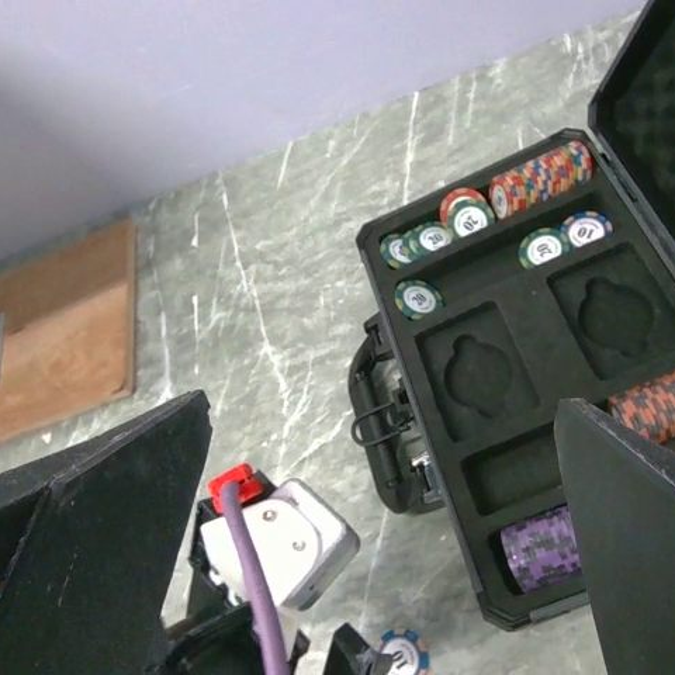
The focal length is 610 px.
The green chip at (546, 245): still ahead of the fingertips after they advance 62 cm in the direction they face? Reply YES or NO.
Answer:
NO.
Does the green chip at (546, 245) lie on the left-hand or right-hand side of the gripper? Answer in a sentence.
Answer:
In this image, the green chip at (546, 245) sits on the gripper's right.
